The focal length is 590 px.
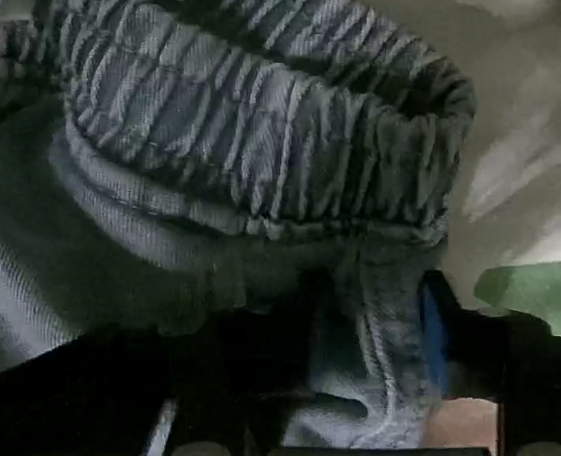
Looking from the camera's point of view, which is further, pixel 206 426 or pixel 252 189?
pixel 252 189

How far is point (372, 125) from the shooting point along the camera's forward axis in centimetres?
12.5

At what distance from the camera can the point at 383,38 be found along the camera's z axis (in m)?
0.128

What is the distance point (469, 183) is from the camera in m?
0.183

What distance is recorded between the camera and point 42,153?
0.469 ft

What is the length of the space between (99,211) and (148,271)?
0.75 inches

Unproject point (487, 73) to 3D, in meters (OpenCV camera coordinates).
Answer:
(0.066, -0.049, 0.174)

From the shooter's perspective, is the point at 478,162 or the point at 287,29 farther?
the point at 478,162

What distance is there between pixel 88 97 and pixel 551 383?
0.375 feet

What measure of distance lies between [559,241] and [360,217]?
8.4cm

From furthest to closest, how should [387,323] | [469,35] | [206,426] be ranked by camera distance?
[469,35], [387,323], [206,426]

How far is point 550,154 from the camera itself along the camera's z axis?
6.71 inches

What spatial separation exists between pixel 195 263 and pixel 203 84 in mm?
40

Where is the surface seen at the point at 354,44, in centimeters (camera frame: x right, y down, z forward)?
(1.6, -4.2, 12.7)

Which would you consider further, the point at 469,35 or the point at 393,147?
the point at 469,35

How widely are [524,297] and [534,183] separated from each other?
0.039 metres

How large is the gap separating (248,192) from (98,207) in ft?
0.125

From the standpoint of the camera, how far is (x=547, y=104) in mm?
168

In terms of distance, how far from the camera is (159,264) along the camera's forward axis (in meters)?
0.135

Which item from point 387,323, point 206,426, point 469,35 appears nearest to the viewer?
point 206,426

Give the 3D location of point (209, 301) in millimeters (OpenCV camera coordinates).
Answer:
(-17, 17, 133)

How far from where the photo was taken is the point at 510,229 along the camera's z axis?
0.590 feet

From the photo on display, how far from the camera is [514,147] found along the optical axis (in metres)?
0.175
